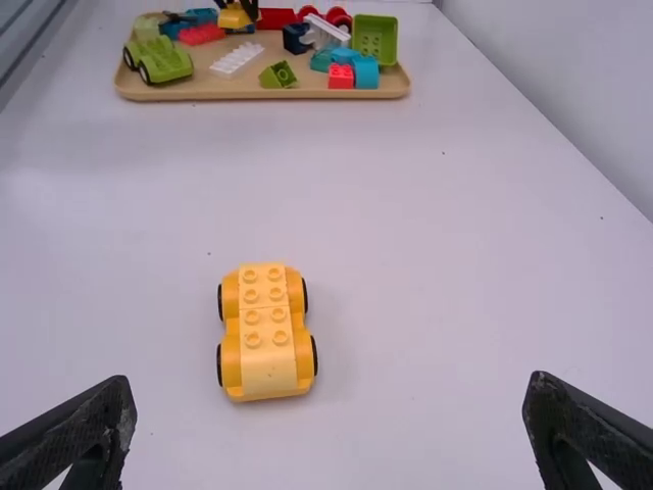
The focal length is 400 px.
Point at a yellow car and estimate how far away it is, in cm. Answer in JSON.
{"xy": [266, 359], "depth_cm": 23.1}
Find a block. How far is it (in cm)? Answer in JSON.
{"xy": [232, 63], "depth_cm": 53.4}
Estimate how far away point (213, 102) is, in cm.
48.5
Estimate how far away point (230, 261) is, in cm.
32.3
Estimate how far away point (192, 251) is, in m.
0.328
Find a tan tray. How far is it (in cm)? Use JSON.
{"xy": [205, 86], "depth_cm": 50.7}
